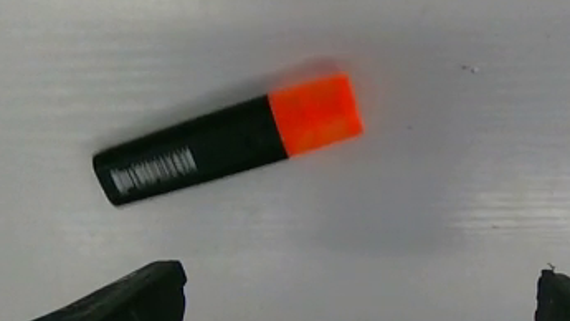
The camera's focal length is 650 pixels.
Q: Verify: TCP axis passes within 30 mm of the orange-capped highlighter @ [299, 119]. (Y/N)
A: N.
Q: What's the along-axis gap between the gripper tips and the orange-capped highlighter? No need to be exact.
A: Roughly 105 mm.
